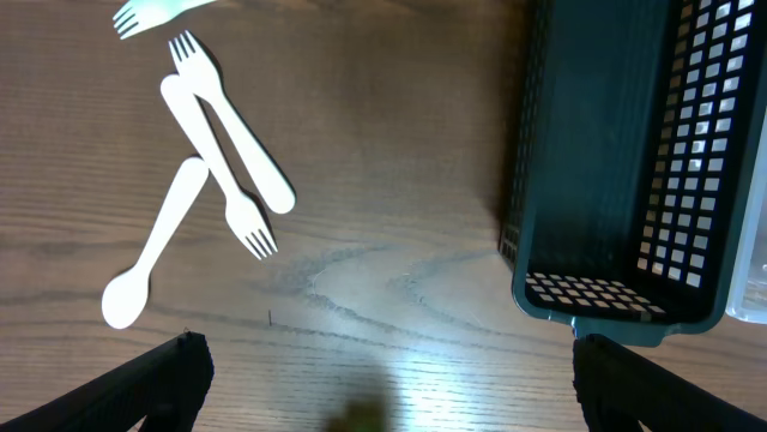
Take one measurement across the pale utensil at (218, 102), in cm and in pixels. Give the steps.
Actual span ≈ 15.9 cm
Endpoints: (176, 39), (289, 209)
Span in the image = sqrt((289 - 176)^2 + (209 - 39)^2) = 204 px
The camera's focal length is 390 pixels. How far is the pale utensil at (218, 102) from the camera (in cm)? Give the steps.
Depth = focal length * actual span / span in the image = 390 * 15.9 / 204 = 30.4 cm
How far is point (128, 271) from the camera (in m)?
0.320
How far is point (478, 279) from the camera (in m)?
0.319
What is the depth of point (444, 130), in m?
0.307
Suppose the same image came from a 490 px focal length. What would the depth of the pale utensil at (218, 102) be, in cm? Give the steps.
Depth = focal length * actual span / span in the image = 490 * 15.9 / 204 = 38.2 cm
